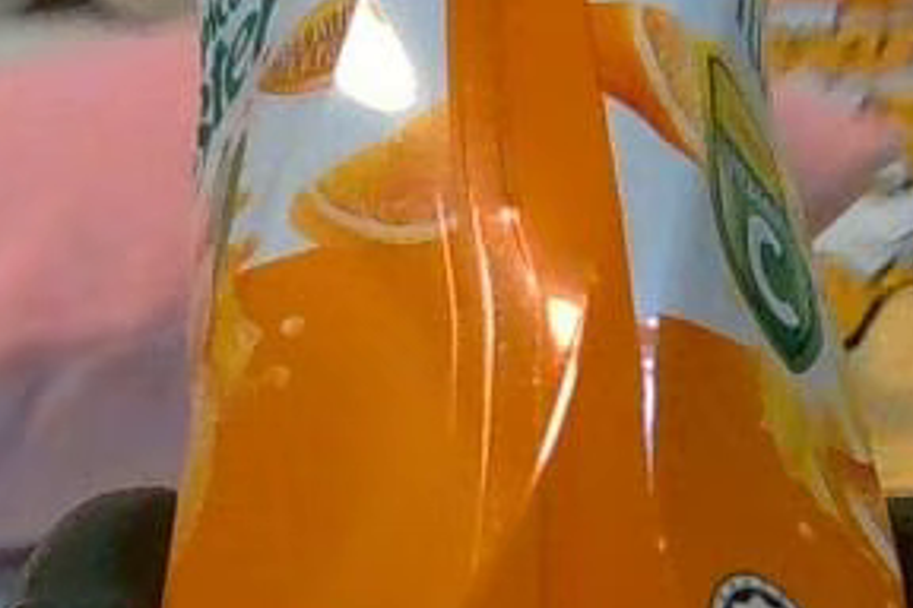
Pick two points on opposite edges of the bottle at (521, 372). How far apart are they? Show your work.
Real size ~ 4.0 cm
Endpoints: (198, 372), (838, 372)
Size in the image = 838 - 198 = 640 px
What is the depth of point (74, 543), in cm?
8.5
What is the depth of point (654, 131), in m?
0.08
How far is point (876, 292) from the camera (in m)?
0.61
